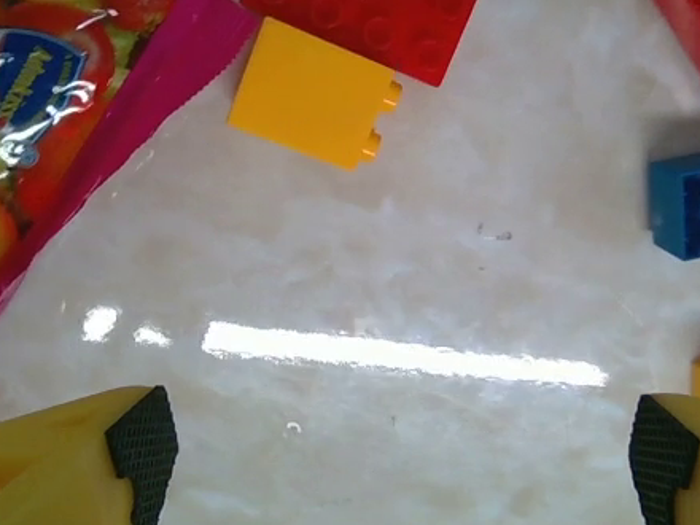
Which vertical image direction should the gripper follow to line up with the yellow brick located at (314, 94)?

up

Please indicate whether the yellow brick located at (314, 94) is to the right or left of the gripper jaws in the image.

left

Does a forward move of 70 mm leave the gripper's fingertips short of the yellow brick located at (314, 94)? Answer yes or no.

Yes.

